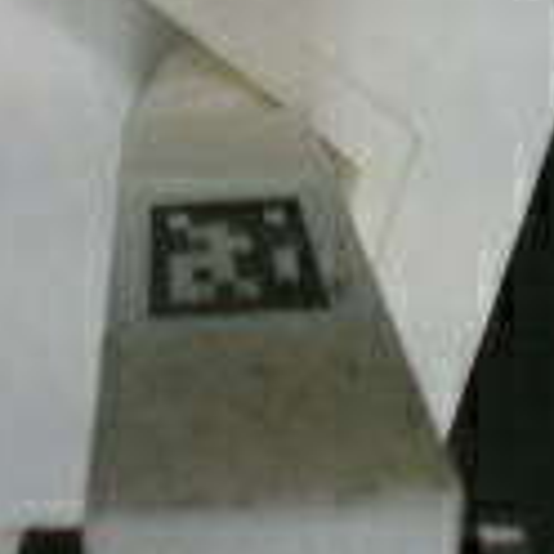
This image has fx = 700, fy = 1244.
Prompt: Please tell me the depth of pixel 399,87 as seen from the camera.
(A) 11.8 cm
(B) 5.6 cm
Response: A

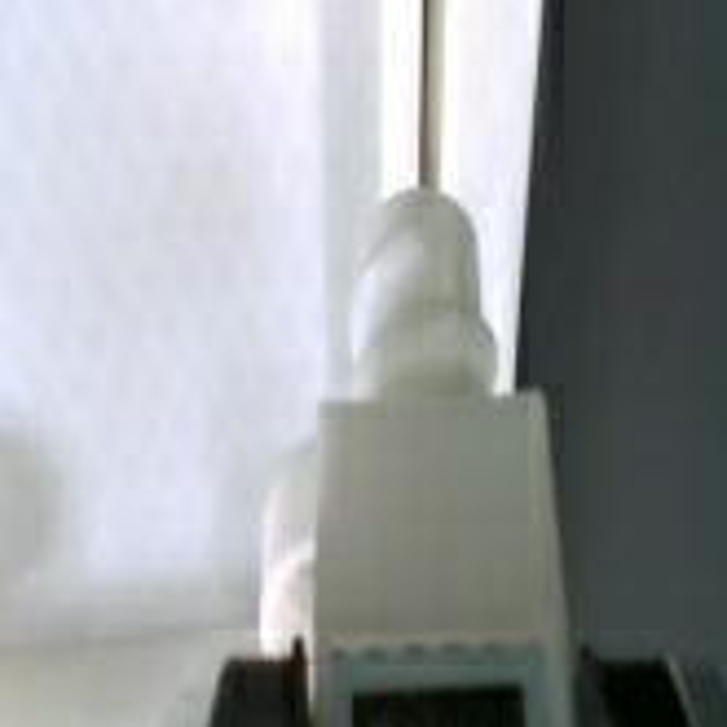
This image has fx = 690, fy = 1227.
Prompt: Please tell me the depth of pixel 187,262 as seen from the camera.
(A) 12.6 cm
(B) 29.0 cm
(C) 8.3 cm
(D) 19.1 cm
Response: D

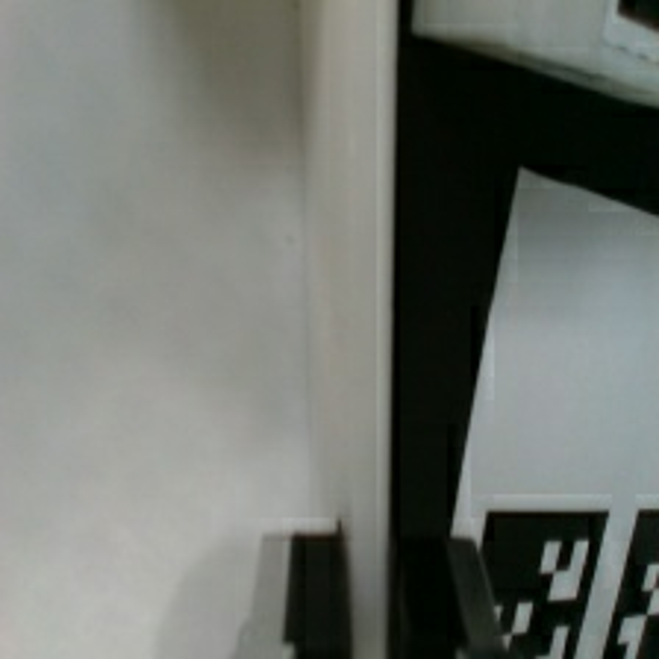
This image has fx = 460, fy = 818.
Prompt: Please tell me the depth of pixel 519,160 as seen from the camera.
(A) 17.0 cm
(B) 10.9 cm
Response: B

